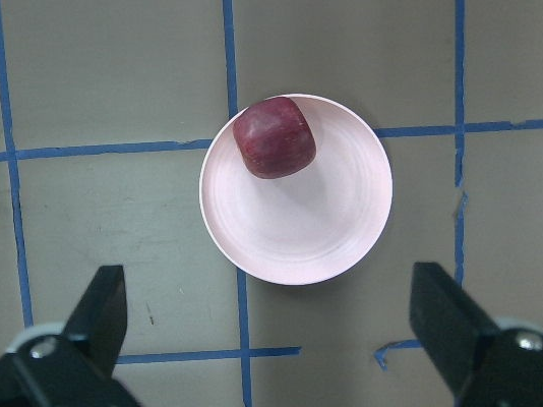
> Along the approach direction, how far must the gripper still advance to reach the plate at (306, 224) in cm? Answer in a sentence.
I'd say 34.2 cm.
> What lateral correction lines the TCP up with the plate in cm? Tell me briefly.
Probably 6.0 cm to the right.
